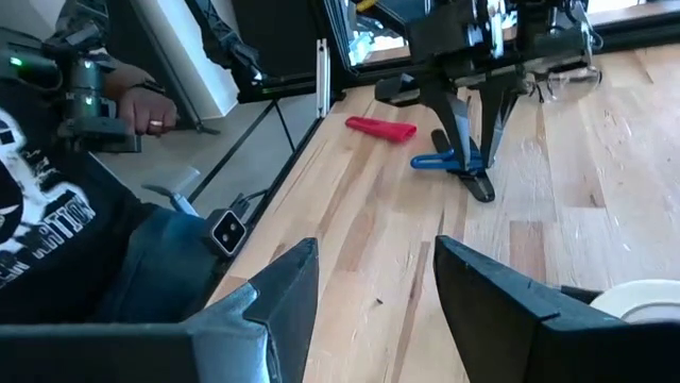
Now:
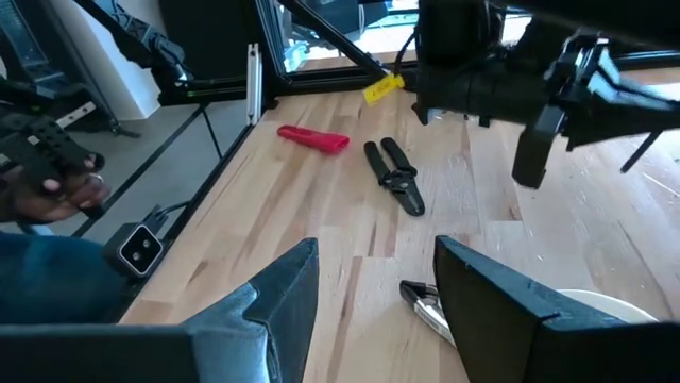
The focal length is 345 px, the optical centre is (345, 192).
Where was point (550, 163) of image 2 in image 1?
[644, 145]
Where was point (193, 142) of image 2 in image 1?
[268, 135]
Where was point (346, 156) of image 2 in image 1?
[414, 145]
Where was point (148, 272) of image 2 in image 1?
[234, 252]
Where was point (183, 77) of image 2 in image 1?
[258, 76]
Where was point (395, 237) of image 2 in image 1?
[464, 224]
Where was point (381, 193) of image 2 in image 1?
[450, 180]
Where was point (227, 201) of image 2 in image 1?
[301, 190]
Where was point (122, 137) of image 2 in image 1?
[205, 135]
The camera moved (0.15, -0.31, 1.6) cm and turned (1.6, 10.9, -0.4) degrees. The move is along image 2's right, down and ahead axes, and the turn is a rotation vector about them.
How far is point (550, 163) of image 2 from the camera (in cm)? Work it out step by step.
In image 1: (644, 145)
Lens distortion: small
Corrected for the turn = (644, 145) rotated by (-1.6, -10.9, 0.4) degrees = (544, 162)
Shift in x = 544 - 550 = -6 px, too small to triangulate
Estimated depth ≈ 42.1 cm
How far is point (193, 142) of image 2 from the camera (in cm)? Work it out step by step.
In image 1: (268, 135)
Lens distortion: small
Corrected for the turn = (268, 135) rotated by (-1.6, -10.9, 0.4) degrees = (196, 141)
Shift in x = 196 - 193 = 3 px, too small to triangulate
Estimated depth ≈ 223.5 cm
